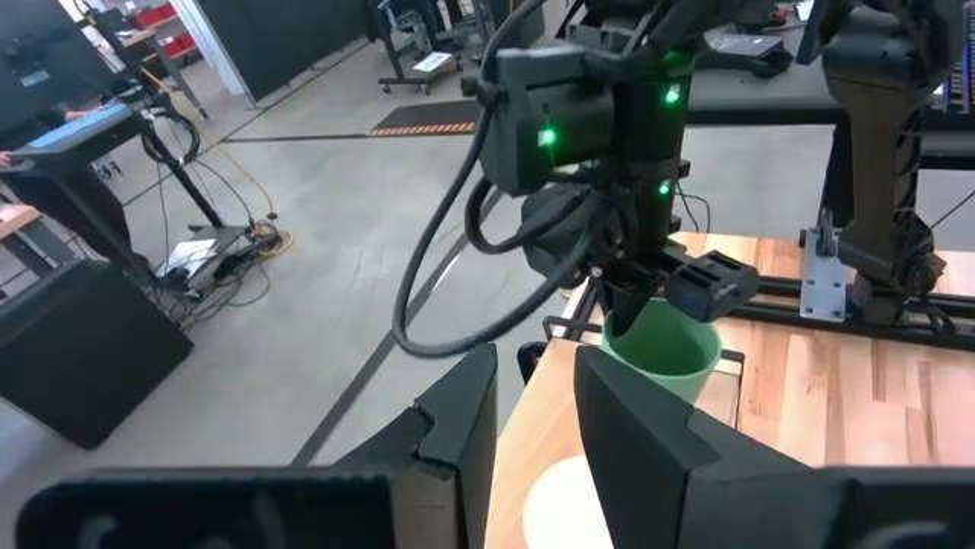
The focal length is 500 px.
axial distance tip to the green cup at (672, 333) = 261 mm.
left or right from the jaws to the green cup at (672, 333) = Right.
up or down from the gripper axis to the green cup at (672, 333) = Down.
